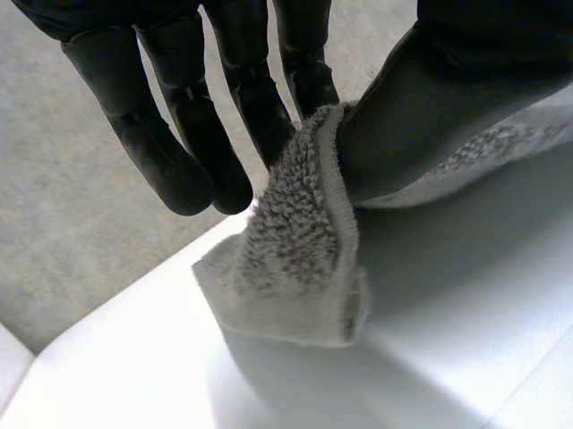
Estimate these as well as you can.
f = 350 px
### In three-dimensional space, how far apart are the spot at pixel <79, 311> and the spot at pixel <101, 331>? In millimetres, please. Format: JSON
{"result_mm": 112}

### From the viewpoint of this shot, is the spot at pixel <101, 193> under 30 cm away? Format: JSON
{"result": false}

